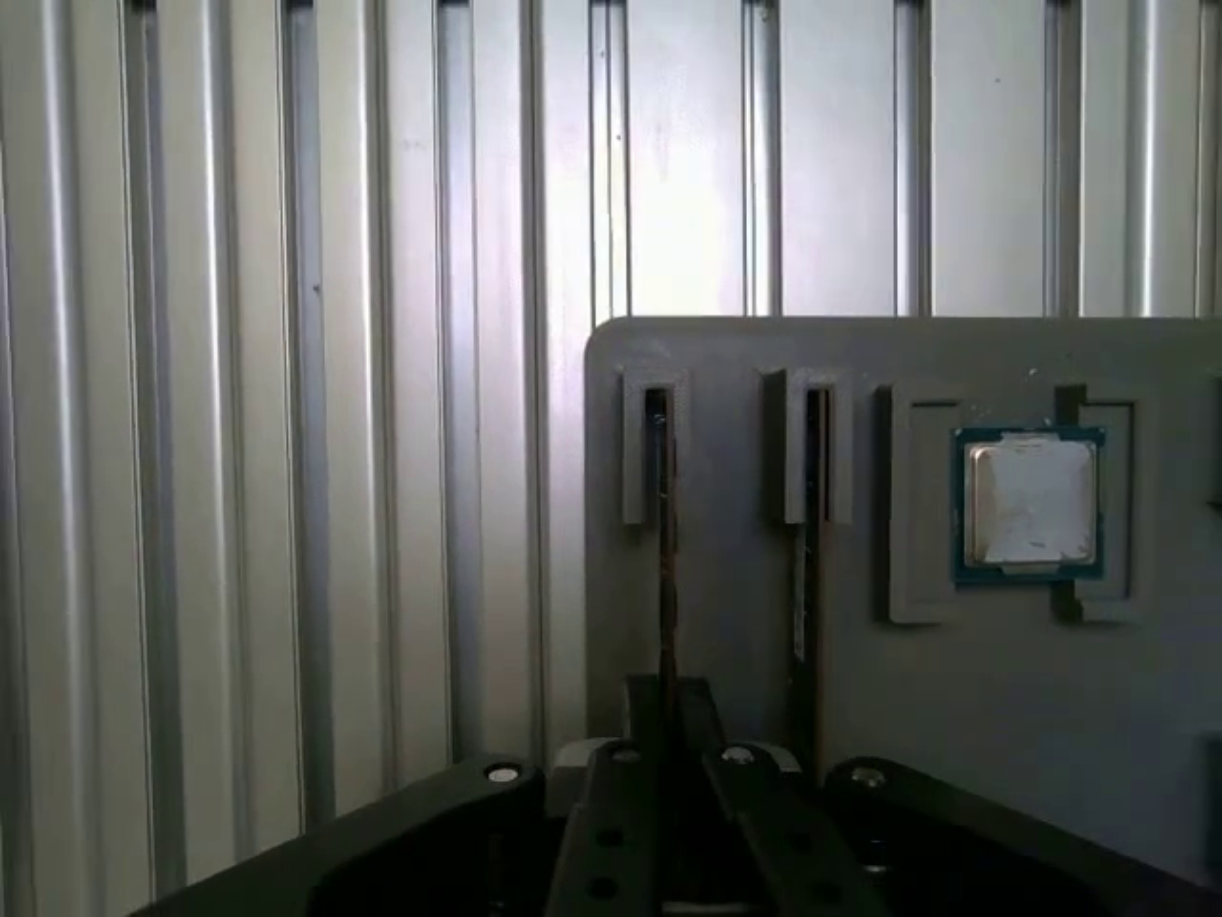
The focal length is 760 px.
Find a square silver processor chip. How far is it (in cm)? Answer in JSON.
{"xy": [1033, 482], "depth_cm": 17.6}
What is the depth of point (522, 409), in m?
0.194
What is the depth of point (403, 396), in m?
0.194
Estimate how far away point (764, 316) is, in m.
0.189
